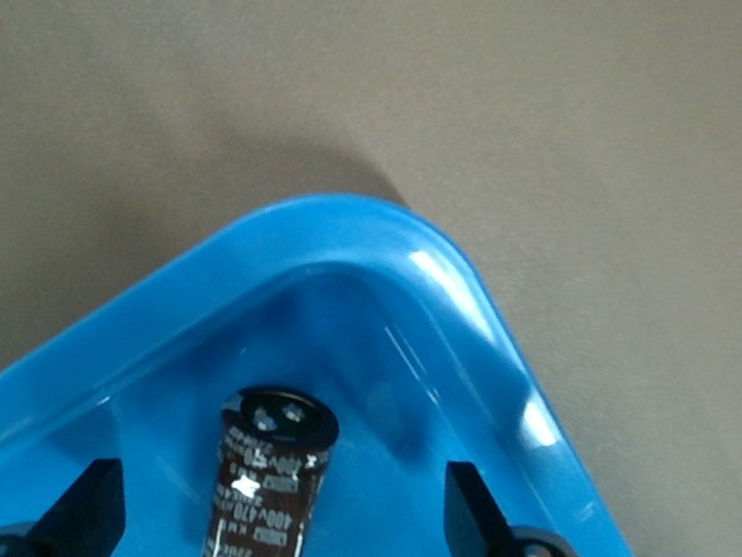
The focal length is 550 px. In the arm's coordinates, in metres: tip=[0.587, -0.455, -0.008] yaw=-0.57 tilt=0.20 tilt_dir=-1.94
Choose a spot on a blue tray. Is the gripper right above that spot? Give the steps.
Blue tray: pixel (337, 296)
Going straight down, the gripper lands at: (284, 491)
Gap right in the image ≈ 0.016 m
Gap up in the image ≈ 0.062 m
Image right, in the arm's axes = (cos(yaw), sin(yaw)) = (cos(-0.57), sin(-0.57)) = (0.842, -0.540)
Image up, in the arm's axes = (-sin(yaw), cos(yaw)) = (0.540, 0.842)
Move = gap right * image right + gap up * image up = 0.016 * (0.842, -0.540) + 0.062 * (0.540, 0.842) = (0.047, 0.044) m
New position = tip + move = (0.587, -0.455) + (0.047, 0.044) = (0.634, -0.411) m
Distance to move = sqrt(0.047^2 + 0.044^2) = 0.064 m
Lined up (within 0.02 m)? 0.064 >= 0.02, so no
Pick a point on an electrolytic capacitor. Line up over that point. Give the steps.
Electrolytic capacitor: pixel (280, 433)
Going straight down, the gripper lands at: (284, 491)
Gap right in the image ≈ 0.001 m
Gap up in the image ≈ 0.035 m
Image right, in the arm's axes = (cos(yaw), sin(yaw)) = (cos(-0.57), sin(-0.57)) = (0.842, -0.540)
Image up, in the arm's axes = (-sin(yaw), cos(yaw)) = (0.540, 0.842)
Move = gap right * image right + gap up * image up = 0.001 * (0.842, -0.540) + 0.035 * (0.540, 0.842) = (0.020, 0.029) m
New position = tip + move = (0.587, -0.455) + (0.020, 0.029) = (0.607, -0.426) m
Distance to move = sqrt(0.020^2 + 0.029^2) = 0.035 m
Already lined up (within 0.02 m)? 0.035 >= 0.02, so no
